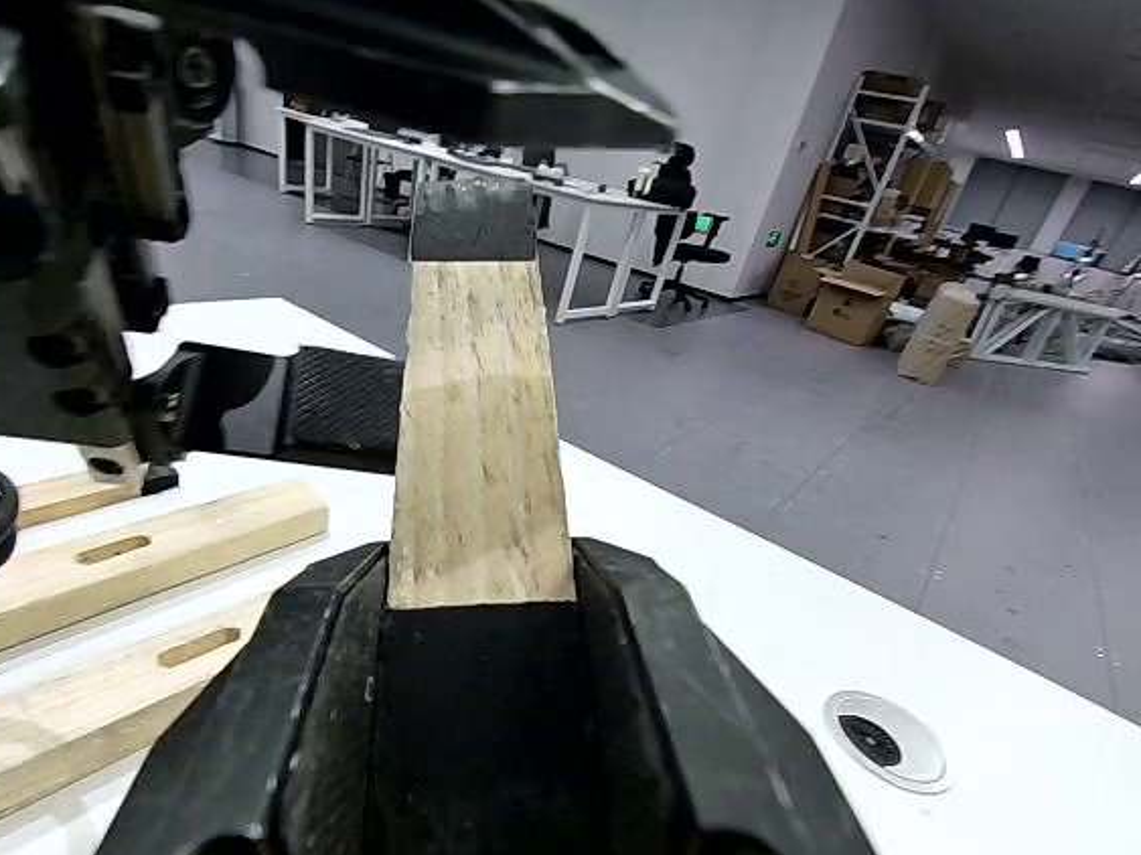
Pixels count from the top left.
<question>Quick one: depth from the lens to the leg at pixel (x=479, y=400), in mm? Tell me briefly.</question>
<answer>109 mm, roughly.</answer>
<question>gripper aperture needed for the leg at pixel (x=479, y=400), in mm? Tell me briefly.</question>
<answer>It measures about 28 mm.</answer>
